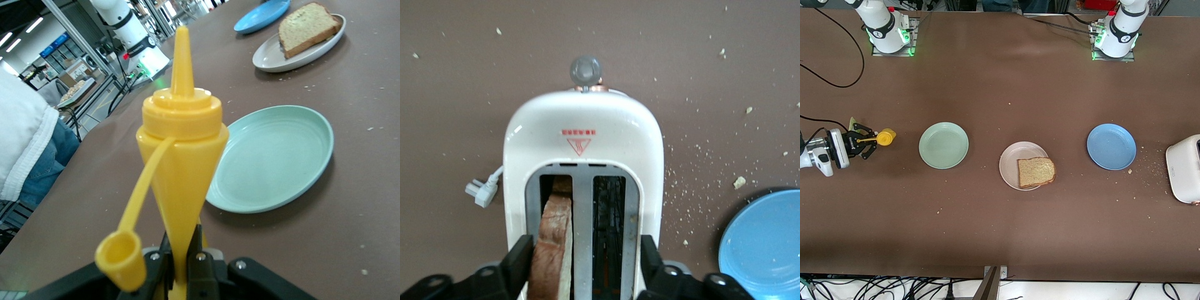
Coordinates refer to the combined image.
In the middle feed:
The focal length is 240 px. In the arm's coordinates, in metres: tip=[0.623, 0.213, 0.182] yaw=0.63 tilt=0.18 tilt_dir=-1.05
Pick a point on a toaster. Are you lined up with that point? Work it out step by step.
Toaster: at (581, 138)
Spot straight below the gripper: (590, 220)
Error right in the image ≈ -0.004 m
Error up in the image ≈ 0.068 m
Image right, in the arm's axes = (cos(yaw), sin(yaw)) = (cos(0.63), sin(0.63)) = (0.808, 0.589)
Image up, in the arm's axes = (-sin(yaw), cos(yaw)) = (-0.589, 0.808)
Move = error right × image right + error up × image up = -0.004 × (0.808, 0.589) + 0.068 × (-0.589, 0.808) = (-0.043, 0.053) m
Target = tip + move = (0.623, 0.213) + (-0.043, 0.053) = (0.580, 0.266) m
Distance to move = √((-0.043)² + 0.053²) = 0.068 m
Lined up (within 0.02 m)? 0.068 ≥ 0.02, so no
